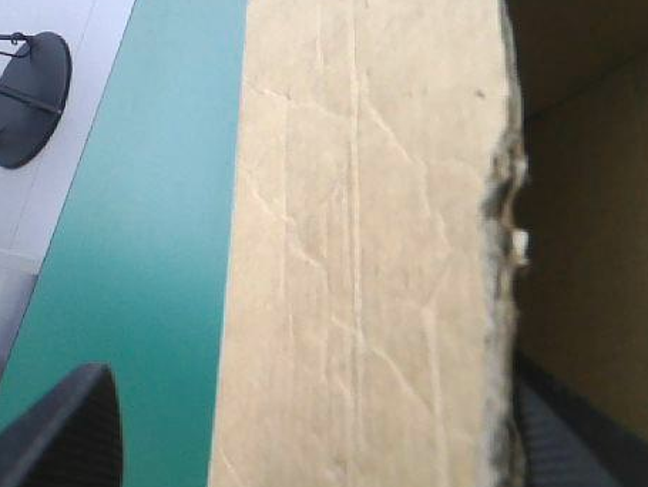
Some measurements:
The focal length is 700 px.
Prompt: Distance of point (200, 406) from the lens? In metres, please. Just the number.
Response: 0.445

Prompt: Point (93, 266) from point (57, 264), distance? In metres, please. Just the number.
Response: 0.051

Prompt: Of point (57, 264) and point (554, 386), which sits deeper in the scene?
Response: point (57, 264)

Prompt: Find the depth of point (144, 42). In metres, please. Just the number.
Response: 0.576

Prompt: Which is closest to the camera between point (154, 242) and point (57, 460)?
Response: point (57, 460)

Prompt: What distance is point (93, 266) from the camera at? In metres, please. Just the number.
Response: 0.548

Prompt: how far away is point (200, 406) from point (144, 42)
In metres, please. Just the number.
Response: 0.310

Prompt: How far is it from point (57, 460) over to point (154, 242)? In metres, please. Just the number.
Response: 0.430

